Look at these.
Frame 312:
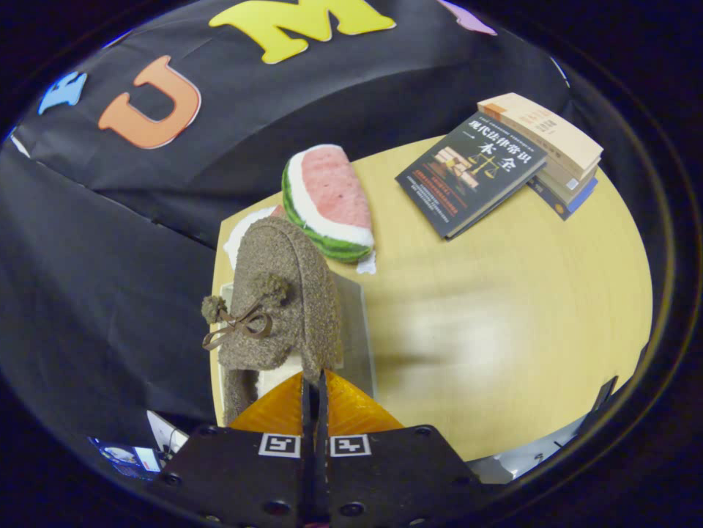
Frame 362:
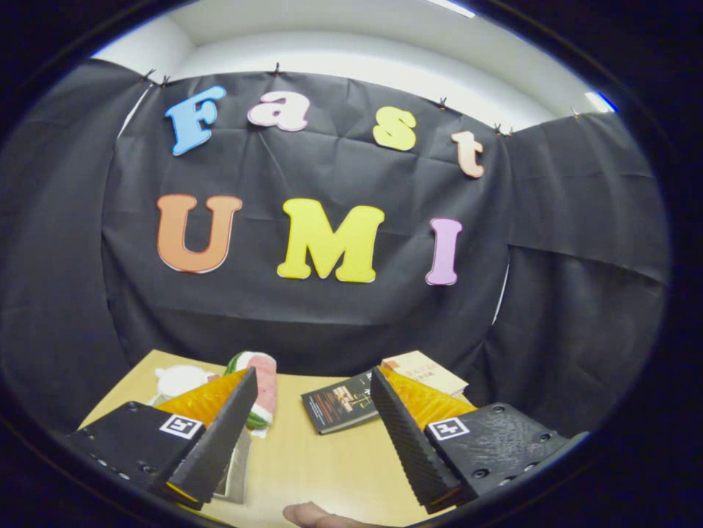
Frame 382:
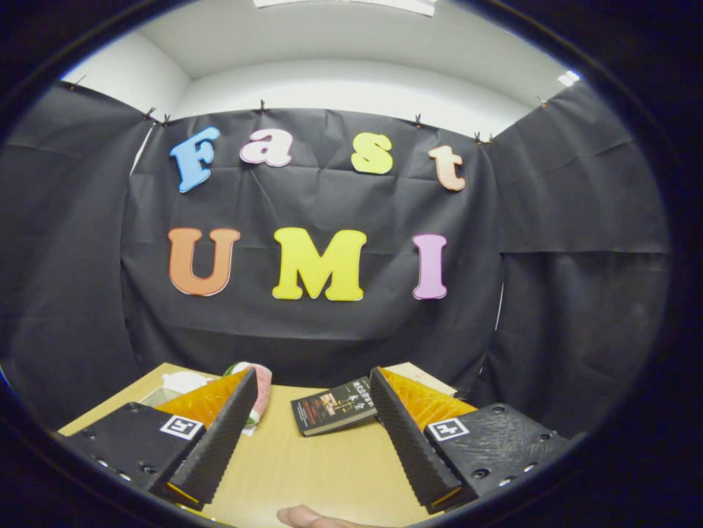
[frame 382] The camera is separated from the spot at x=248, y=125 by 886 mm.
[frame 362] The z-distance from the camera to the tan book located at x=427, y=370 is 642 mm.
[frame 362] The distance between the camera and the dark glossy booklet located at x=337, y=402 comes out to 531 mm.
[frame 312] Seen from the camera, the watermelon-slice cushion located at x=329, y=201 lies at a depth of 392 mm.
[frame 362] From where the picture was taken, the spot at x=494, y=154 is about 936 mm away.
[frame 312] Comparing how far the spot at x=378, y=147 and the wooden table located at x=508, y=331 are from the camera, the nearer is the wooden table located at x=508, y=331.
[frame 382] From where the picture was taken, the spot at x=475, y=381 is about 1005 mm away.
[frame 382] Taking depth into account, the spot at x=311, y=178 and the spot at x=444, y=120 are 912 mm apart.
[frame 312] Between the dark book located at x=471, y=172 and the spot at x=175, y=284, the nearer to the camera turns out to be the dark book located at x=471, y=172.
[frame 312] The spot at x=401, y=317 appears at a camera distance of 399 mm.
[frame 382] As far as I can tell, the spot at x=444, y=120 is 1041 mm from the camera.
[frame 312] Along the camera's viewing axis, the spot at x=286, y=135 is 540 mm out.
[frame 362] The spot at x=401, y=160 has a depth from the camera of 860 mm.
